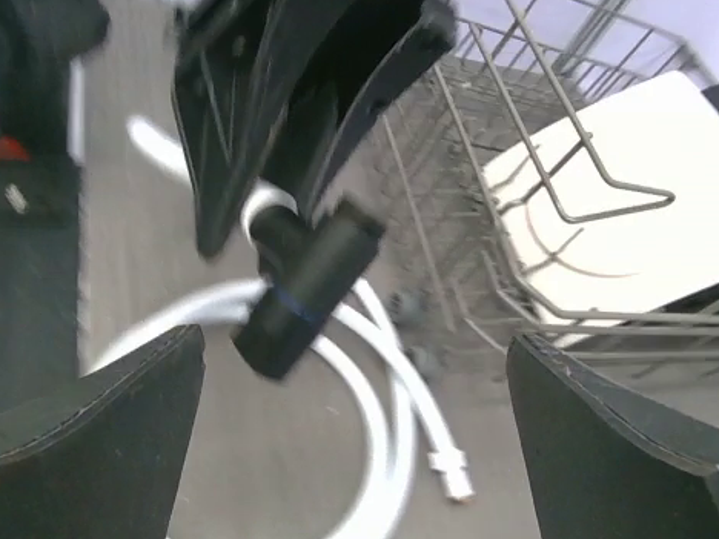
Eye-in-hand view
<question>From where this photo was taken, how far away is the spot at (692,200) (m)?</question>
<answer>About 0.502 meters.</answer>
<question>depth of the spot at (112,231)
Use m.</question>
<answer>About 0.472 meters.</answer>
<question>How much distance separates the camera from the spot at (627,171) (m)?</question>
<answer>About 0.534 meters.</answer>
<question>Check the photo: how much farther is the spot at (653,57) than the spot at (0,261) (m)?</question>
<answer>About 0.429 meters.</answer>
<question>I want to know how far the spot at (232,538) is from the camera. Use m.</question>
<answer>About 0.374 meters.</answer>
<question>Let me know the depth of the spot at (667,419). Use m.</question>
<answer>About 0.089 meters.</answer>
